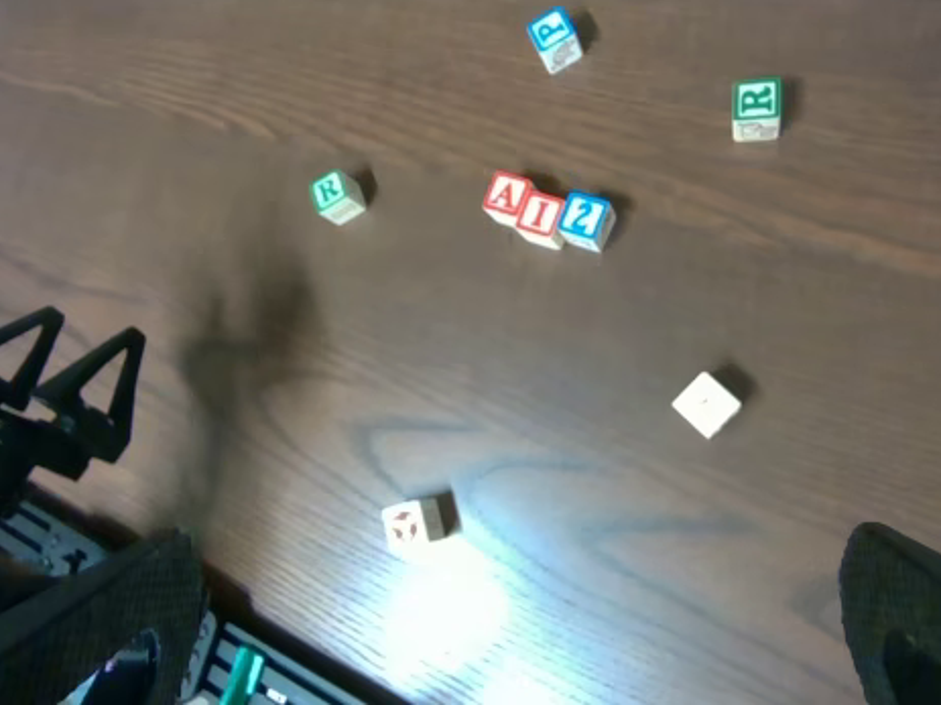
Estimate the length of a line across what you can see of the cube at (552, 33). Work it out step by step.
Real size ~ 4.0 cm
Opposite edges: (544, 15), (568, 64)
Size in the image = sqrt((568 - 544)**2 + (64 - 15)**2) = 55 px
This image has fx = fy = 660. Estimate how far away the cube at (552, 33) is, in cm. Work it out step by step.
Distance from the camera = focal length * real size / size in the image = 660 * 4.0 / 55 = 48.0 cm
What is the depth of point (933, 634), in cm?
7.3
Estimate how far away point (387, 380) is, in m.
0.521
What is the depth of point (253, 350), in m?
0.571
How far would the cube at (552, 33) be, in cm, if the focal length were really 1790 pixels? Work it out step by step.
Distance from the camera = focal length * real size / size in the image = 1790 * 4.0 / 55 = 130.2 cm
